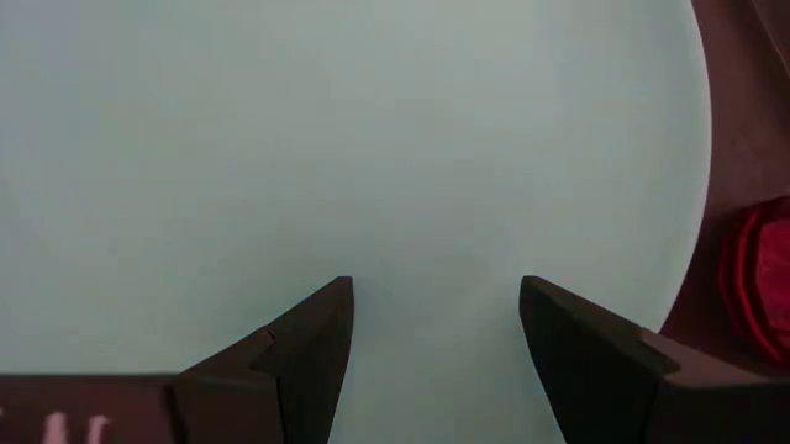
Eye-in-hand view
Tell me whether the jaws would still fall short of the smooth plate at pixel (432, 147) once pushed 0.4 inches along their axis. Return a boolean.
true
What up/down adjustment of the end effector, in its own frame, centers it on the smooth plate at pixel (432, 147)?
1.4 inches up
